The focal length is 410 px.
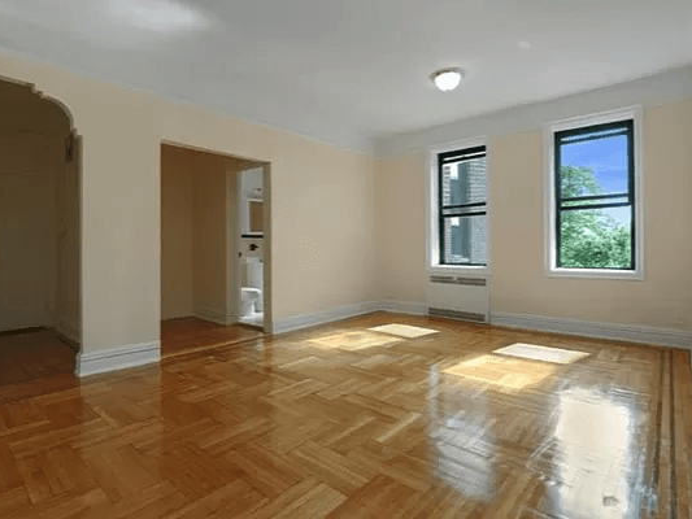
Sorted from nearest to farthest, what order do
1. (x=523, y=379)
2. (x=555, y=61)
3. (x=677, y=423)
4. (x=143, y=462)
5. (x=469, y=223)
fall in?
1. (x=143, y=462)
2. (x=677, y=423)
3. (x=523, y=379)
4. (x=555, y=61)
5. (x=469, y=223)

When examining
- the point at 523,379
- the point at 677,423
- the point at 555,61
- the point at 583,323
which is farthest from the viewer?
the point at 583,323

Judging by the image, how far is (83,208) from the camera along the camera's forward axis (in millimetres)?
3129

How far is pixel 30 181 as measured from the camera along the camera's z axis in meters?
4.83

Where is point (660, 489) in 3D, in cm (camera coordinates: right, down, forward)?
(123, 90, 160)

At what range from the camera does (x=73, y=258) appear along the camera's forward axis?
12.2 feet

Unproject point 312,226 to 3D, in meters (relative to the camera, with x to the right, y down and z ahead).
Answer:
(-0.42, -0.41, 5.09)

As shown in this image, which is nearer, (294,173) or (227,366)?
(227,366)

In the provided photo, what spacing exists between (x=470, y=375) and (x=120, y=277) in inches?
115

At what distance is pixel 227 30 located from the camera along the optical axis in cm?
299

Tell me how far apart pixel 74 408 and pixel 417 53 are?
3612mm

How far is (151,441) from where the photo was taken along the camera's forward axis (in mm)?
2024

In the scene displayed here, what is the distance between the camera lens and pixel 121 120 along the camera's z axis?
10.9 feet

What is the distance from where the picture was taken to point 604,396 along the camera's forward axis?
2.63 m

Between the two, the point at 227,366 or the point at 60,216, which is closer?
the point at 227,366

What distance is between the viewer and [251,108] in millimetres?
4256

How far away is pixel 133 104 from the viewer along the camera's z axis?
3.41m

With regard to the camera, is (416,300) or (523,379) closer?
(523,379)

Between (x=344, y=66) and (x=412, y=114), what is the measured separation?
1618 millimetres

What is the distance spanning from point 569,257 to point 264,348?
3506 mm

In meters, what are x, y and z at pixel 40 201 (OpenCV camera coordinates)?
(-3.71, -0.70, 4.91)

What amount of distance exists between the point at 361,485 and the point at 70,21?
3425 millimetres

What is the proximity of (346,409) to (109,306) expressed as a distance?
2153mm
